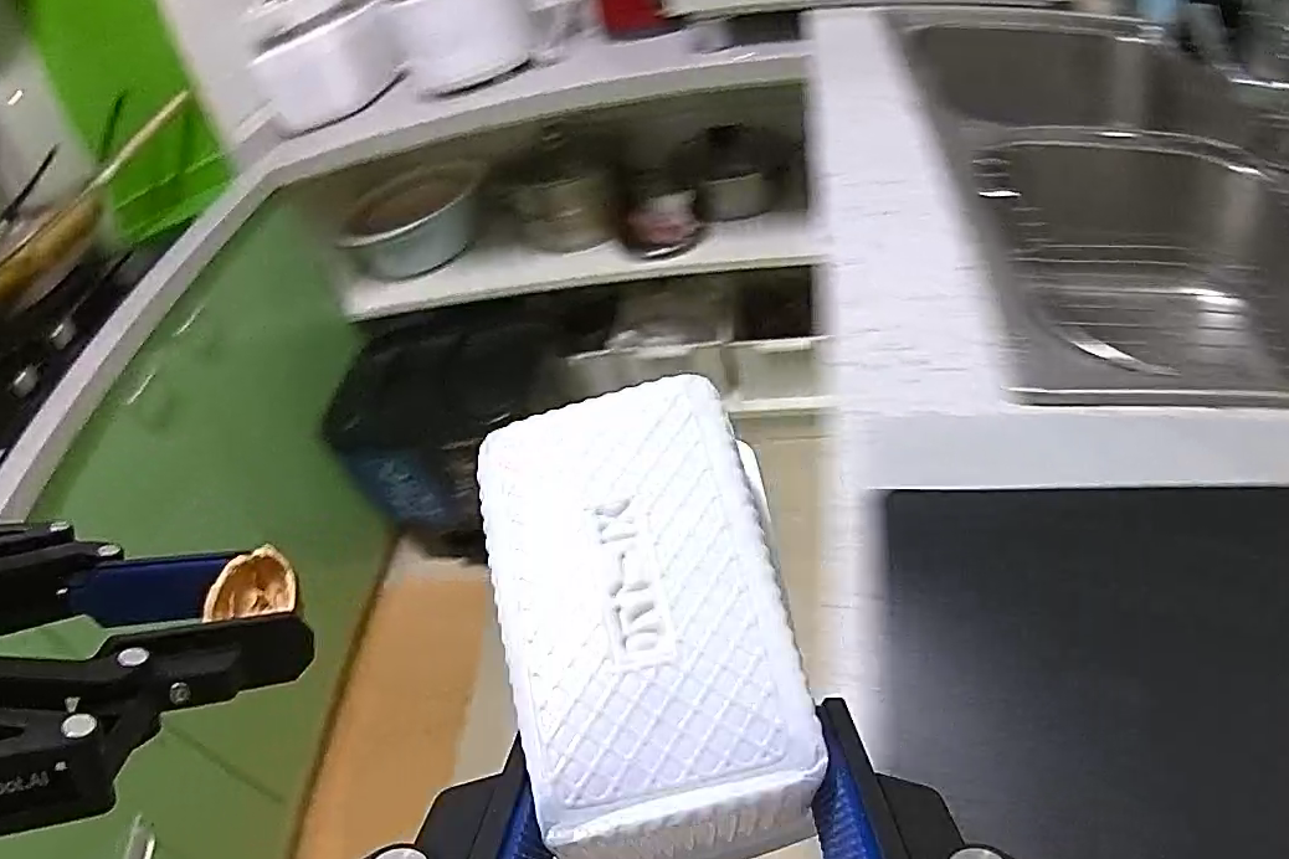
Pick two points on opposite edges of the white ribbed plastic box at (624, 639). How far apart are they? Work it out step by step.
Physical size: about 3.9 cm
Endpoints: (508, 667), (784, 601)
Apparent size = sqrt((784 - 508)^2 + (667 - 601)^2) = 284 px
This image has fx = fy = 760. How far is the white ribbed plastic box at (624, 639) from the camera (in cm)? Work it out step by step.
Distance from the camera = focal length * physical size / apparent size = 760 * 3.9 / 284 = 10.4 cm
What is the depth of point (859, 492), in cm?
32.4
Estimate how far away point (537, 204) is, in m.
1.233
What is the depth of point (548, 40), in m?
1.022
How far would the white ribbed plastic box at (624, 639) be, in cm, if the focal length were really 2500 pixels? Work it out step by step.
Distance from the camera = focal length * physical size / apparent size = 2500 * 3.9 / 284 = 34.3 cm
